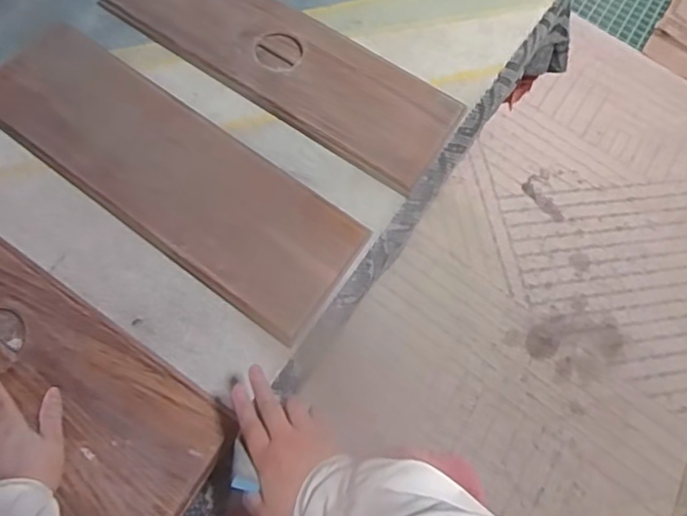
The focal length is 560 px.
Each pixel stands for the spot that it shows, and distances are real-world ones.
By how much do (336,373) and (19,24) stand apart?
0.954m

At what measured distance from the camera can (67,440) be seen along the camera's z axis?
1.963 feet

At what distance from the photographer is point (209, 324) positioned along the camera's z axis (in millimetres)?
688

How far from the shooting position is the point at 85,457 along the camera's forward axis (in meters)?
0.603

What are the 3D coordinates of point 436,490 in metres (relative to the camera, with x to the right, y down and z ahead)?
(0.077, 0.191, 0.515)

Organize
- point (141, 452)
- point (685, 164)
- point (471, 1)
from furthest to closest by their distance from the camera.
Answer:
point (685, 164) > point (471, 1) > point (141, 452)

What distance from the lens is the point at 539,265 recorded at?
61.43 inches

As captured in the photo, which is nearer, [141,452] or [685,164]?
[141,452]

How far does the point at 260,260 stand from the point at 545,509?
1009mm

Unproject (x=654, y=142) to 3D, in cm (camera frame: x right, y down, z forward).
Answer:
(96.2, -36.3, 174.2)

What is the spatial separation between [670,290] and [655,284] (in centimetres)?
3.8

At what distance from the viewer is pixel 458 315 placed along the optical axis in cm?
148.9

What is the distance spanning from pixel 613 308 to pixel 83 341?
4.428ft

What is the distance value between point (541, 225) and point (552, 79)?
0.514 meters

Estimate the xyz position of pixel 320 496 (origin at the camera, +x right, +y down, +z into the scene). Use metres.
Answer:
(-0.020, 0.192, 0.502)

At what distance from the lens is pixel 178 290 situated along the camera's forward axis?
2.248ft

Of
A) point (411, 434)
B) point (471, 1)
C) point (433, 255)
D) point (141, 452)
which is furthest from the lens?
point (433, 255)

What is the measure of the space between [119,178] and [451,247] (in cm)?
100.7

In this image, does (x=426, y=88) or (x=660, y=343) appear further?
(x=660, y=343)

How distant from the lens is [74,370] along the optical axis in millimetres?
620

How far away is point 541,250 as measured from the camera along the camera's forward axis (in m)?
1.578

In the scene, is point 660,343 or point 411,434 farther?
point 660,343

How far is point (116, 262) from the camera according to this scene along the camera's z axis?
2.270ft
